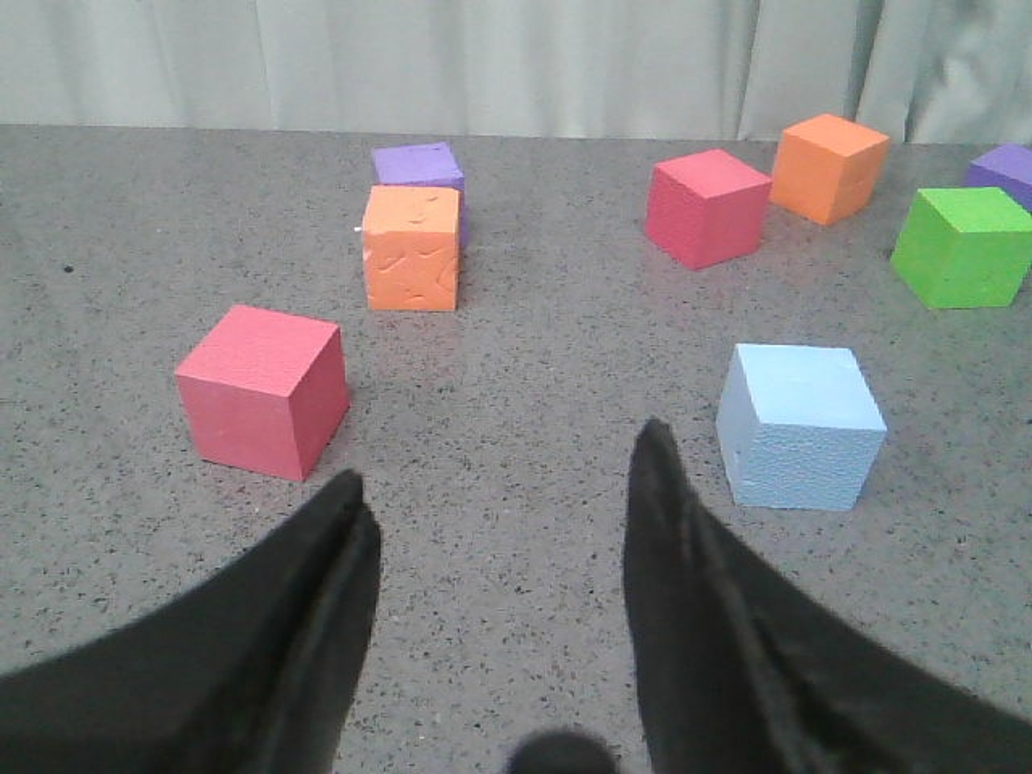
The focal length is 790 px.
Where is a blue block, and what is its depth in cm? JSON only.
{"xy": [800, 428], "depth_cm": 37.2}
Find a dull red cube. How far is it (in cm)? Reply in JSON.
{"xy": [263, 387], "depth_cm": 38.0}
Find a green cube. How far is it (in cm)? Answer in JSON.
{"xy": [961, 253], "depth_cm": 52.2}
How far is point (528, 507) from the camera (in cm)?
40.4
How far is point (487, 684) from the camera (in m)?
0.330
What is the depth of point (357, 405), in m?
0.461
